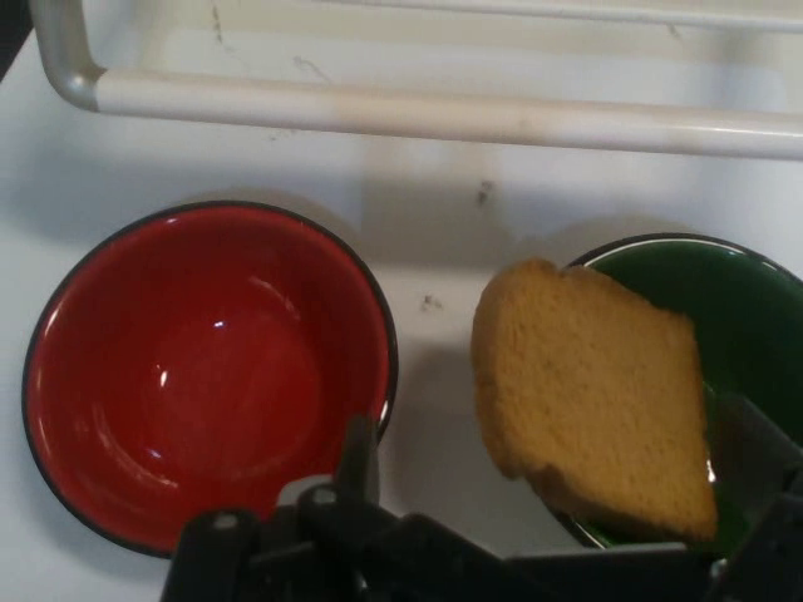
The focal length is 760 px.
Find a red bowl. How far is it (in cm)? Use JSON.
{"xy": [207, 371], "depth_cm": 37.3}
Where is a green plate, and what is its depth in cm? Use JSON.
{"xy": [740, 301], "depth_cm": 34.5}
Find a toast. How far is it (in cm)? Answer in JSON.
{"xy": [590, 396], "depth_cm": 29.6}
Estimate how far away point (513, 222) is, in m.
0.415
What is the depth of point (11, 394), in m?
0.373
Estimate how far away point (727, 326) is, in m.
0.355
